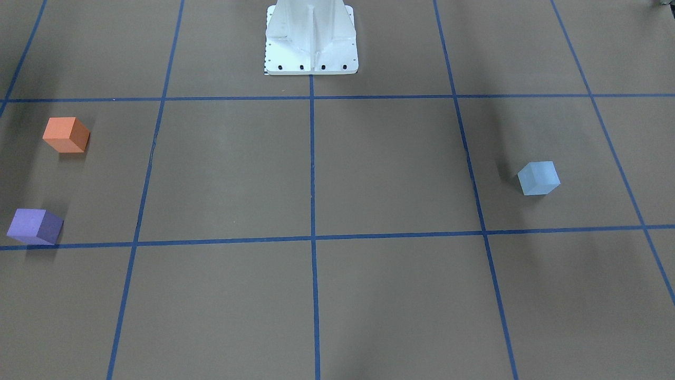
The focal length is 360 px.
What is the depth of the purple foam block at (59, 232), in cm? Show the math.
Physical size ≈ 5.7 cm
Opposite edges: (55, 245), (63, 219)
Size in the image = √((63 - 55)² + (245 - 219)²) = 27 px
Depth = focal length × physical size / size in the image = 360 × 5.7 / 27 = 76.0 cm
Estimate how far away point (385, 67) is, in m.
1.062
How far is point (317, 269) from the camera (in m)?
0.805
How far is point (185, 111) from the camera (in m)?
0.961
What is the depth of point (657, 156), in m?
0.970
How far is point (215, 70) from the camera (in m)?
1.017
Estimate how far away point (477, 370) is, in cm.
73.1
